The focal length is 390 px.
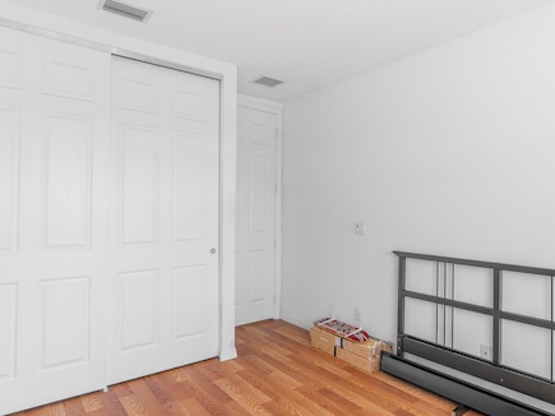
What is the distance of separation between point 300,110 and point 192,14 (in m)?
1.90

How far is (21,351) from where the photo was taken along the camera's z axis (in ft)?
8.66

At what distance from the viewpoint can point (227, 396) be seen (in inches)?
109

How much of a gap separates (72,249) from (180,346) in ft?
3.83

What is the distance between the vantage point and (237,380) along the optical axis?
3.02 metres

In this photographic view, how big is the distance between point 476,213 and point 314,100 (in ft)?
7.11

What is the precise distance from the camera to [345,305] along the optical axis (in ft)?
12.2

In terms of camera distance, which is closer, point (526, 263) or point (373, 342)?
point (526, 263)

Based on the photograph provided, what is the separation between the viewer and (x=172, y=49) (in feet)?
10.4

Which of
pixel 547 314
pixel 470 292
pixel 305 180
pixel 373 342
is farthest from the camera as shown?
pixel 305 180

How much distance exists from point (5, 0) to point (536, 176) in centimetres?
349

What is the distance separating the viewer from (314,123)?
13.5 feet

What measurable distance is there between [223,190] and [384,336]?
6.25ft

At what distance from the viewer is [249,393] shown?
9.19 ft

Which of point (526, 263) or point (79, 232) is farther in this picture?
point (79, 232)

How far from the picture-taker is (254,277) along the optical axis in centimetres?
445

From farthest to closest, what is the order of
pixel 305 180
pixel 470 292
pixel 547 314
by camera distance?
pixel 305 180 → pixel 470 292 → pixel 547 314

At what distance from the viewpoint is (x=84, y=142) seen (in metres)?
2.84

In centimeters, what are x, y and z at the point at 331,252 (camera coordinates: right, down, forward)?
(56, 45, 389)

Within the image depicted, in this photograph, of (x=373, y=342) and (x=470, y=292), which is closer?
(x=470, y=292)

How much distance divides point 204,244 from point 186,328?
71 cm

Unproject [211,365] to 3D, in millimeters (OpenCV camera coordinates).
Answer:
(-544, 1329, 3325)

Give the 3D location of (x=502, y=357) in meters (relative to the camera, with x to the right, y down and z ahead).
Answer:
(1.52, 1.01, 2.49)
